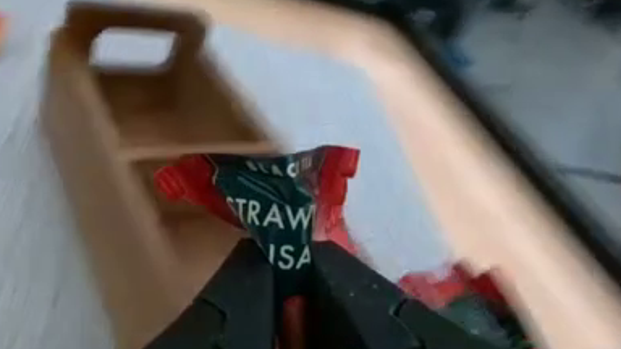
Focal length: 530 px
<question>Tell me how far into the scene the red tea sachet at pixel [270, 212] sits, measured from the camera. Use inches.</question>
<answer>Its depth is about 3.9in.</answer>
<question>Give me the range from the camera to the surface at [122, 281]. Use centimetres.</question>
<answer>I'd say 17.7cm.</answer>
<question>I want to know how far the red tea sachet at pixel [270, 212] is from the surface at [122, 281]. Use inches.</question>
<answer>~4.0in</answer>
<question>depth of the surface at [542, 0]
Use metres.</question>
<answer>Its depth is about 4.879m.</answer>
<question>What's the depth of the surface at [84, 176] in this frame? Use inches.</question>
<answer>Somewhere near 7.8in.</answer>
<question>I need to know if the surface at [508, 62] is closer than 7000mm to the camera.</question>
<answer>Yes.</answer>
